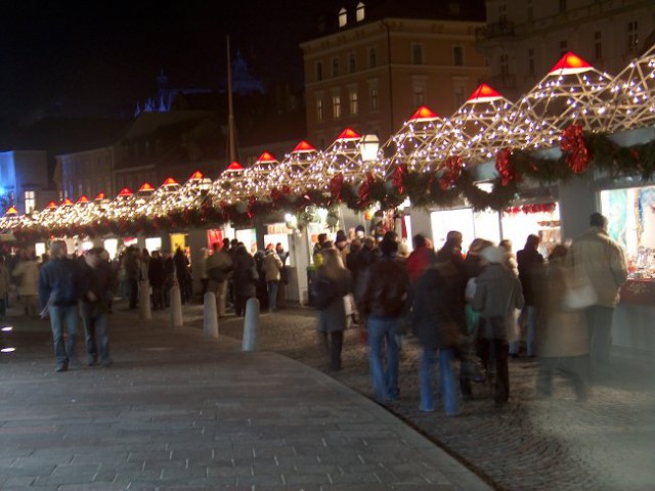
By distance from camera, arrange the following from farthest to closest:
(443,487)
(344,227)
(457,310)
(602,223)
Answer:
(344,227)
(602,223)
(457,310)
(443,487)

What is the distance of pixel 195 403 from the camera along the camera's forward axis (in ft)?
41.4

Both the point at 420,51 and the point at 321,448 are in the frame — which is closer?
the point at 321,448

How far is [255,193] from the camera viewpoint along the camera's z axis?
103 feet

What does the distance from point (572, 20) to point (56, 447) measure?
53896 mm

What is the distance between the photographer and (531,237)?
16281 mm

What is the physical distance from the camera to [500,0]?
2549 inches

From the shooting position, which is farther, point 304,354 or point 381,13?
point 381,13

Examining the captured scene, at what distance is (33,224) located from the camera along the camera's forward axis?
5466 centimetres

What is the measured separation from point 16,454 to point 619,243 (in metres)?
10.0

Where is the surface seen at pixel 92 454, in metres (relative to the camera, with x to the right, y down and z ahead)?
(-2.02, 1.80, 9.52)

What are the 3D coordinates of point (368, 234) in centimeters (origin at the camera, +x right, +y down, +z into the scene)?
(106, -27, 2831)

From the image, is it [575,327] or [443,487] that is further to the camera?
[575,327]

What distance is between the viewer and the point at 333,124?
79.3 m

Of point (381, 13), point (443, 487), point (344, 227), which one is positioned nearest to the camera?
point (443, 487)

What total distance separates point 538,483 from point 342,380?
6892 millimetres

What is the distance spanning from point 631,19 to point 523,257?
143ft

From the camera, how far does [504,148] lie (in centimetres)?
1772

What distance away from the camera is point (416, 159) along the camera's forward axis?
71.4 feet

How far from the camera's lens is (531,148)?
57.2ft

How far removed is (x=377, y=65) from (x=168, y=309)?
43496 millimetres

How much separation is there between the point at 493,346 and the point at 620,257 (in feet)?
11.0

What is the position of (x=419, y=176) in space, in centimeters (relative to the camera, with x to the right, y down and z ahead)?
(174, -131, 2105)
